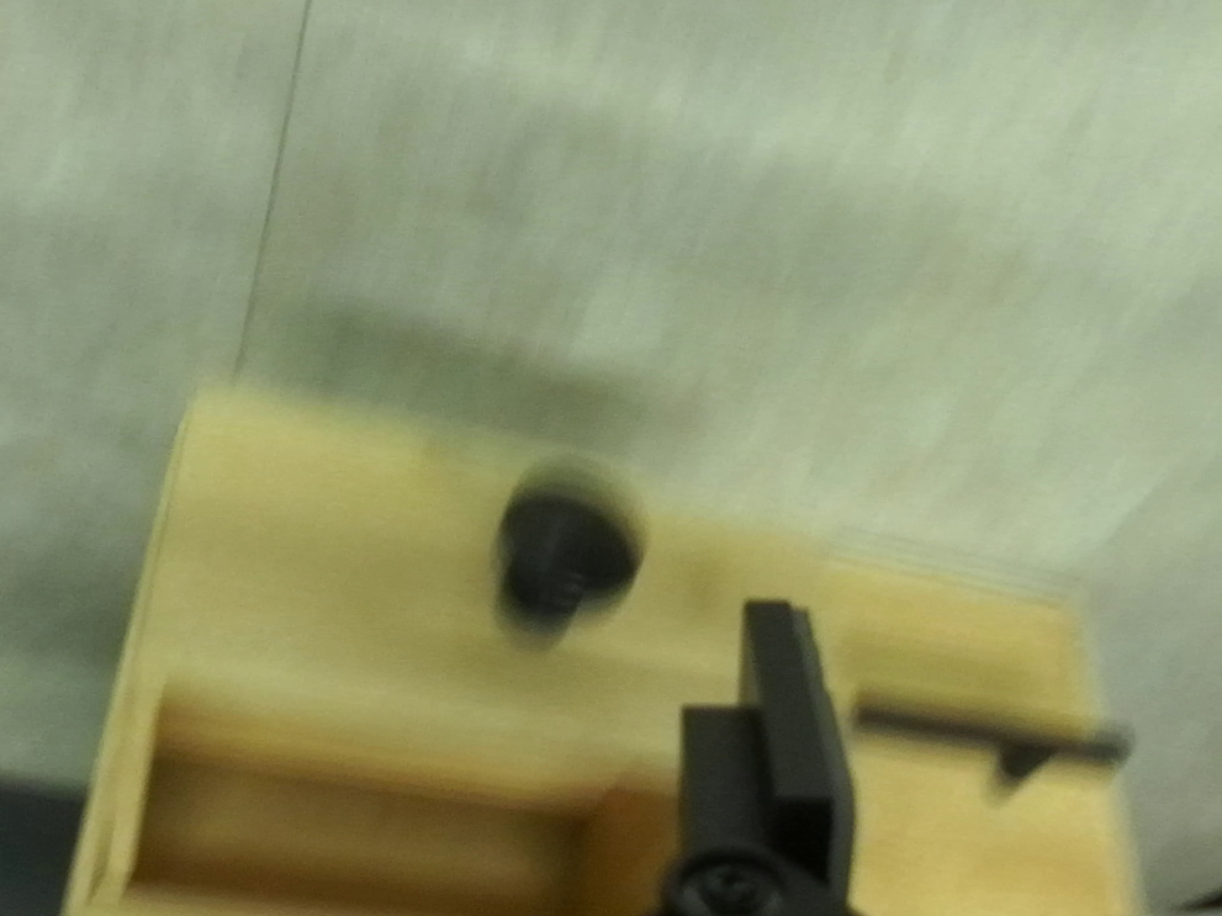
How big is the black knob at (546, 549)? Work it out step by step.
Physical span ≈ 3.2 cm
Edges: (496, 549), (641, 549)
Apparent span = 641 - 496 = 145 px
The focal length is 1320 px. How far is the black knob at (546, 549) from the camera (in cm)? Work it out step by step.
Distance = focal length · physical span / apparent span = 1320 · 3.2 / 145 = 29.1 cm
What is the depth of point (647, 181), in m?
0.347
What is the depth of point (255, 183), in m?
0.347
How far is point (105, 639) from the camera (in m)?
0.548
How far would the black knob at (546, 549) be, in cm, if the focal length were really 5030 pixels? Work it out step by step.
Distance = focal length · physical span / apparent span = 5030 · 3.2 / 145 = 111.0 cm
